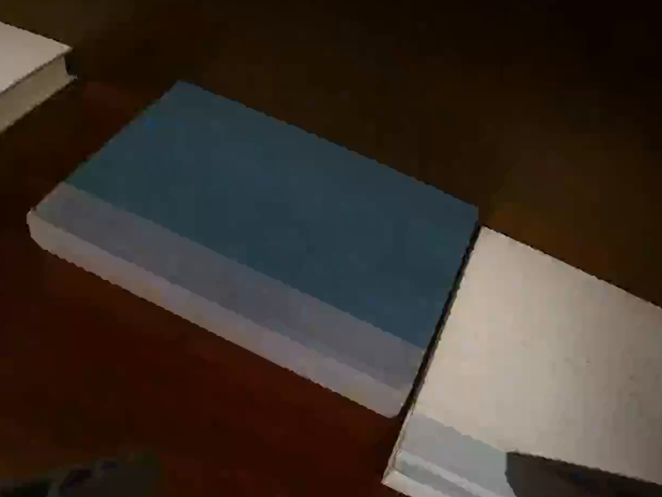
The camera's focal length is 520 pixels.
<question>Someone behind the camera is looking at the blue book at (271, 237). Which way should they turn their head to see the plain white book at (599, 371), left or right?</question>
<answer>right</answer>
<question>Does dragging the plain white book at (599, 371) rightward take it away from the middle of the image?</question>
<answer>yes</answer>
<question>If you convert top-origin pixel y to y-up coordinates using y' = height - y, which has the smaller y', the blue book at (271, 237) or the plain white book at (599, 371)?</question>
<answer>the plain white book</answer>
